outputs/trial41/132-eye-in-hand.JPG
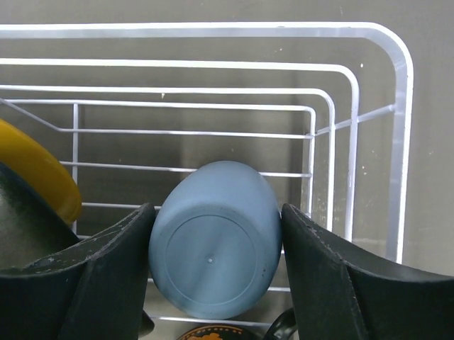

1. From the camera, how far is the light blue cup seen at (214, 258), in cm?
roughly 11 cm
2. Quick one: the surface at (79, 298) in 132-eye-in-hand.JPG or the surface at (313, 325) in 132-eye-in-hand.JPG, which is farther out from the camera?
the surface at (313, 325) in 132-eye-in-hand.JPG
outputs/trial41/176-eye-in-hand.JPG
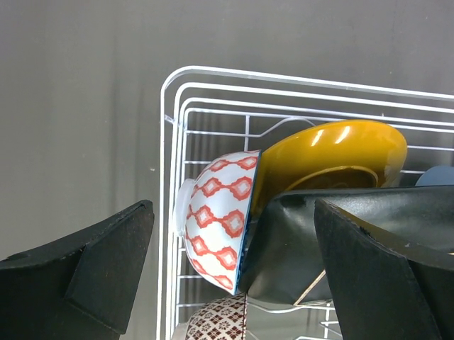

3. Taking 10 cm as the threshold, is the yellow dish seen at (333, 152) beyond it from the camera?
yes
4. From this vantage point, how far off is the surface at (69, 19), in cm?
roughly 26 cm
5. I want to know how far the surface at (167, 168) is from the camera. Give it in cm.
roughly 29 cm
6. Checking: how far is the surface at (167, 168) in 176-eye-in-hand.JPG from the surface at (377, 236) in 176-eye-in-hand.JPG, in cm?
roughly 23 cm
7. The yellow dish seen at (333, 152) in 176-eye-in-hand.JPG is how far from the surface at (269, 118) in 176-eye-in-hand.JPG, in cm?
roughly 12 cm
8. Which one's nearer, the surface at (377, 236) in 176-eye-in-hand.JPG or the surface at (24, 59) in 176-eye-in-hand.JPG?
the surface at (377, 236) in 176-eye-in-hand.JPG
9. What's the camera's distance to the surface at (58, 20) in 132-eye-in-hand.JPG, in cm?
roughly 25 cm
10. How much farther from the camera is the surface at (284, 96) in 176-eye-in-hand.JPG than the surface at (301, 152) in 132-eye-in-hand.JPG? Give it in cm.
7 cm
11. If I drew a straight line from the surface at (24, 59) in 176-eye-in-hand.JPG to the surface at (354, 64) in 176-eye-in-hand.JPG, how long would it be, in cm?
roughly 34 cm
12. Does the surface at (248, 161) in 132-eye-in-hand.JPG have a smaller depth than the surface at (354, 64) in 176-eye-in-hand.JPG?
yes
